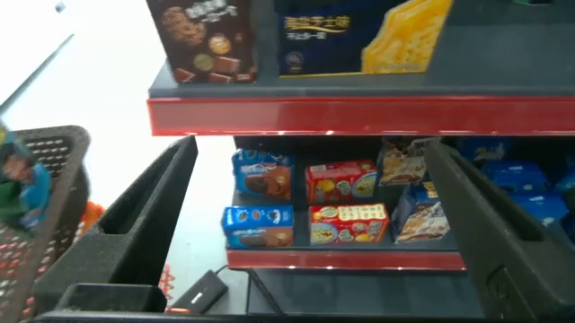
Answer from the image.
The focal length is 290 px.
Of the surface at (261, 216) and the surface at (230, 69), which lies nearer to the camera? Answer: The surface at (230, 69).
Of the surface at (307, 238) and the surface at (222, 127), which lies nearer to the camera? Answer: The surface at (222, 127).
Of the surface at (327, 193) and the surface at (482, 112), which lies nearer to the camera? Answer: The surface at (482, 112).
Find the distance between the surface at (277, 93) and the camera. Answer: 273 mm.
How far off is the surface at (327, 193) from the surface at (307, 238)? Answer: 105 mm.
Any idea how far the surface at (277, 93) is from the surface at (261, 216)? Answer: 310 mm.
